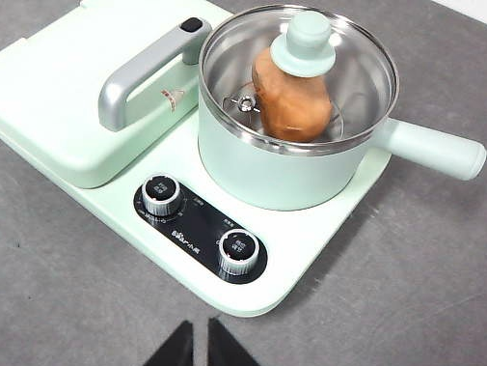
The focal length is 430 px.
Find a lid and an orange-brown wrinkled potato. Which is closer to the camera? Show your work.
Lid: pixel (38, 92), depth ≈ 40.6 cm
Orange-brown wrinkled potato: pixel (294, 101), depth ≈ 34.6 cm
Depths: 34.6 < 40.6
Answer: orange-brown wrinkled potato
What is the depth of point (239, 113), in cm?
38.7
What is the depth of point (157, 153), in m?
0.417
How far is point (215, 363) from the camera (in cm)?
9.7
